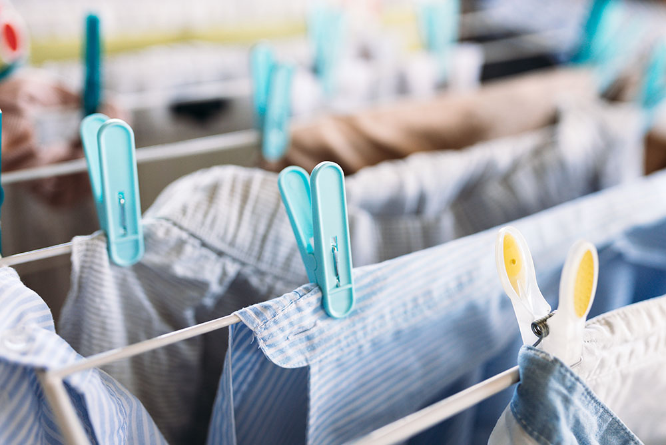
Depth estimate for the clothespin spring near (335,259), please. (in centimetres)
approximately 38.9 cm
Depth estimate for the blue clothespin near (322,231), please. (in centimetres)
approximately 37.8 cm
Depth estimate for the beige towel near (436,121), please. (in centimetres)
approximately 61.9 cm
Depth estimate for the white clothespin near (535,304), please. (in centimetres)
approximately 38.6 cm
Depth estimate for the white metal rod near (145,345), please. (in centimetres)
approximately 34.5 cm
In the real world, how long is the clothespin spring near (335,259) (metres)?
approximately 0.024 m
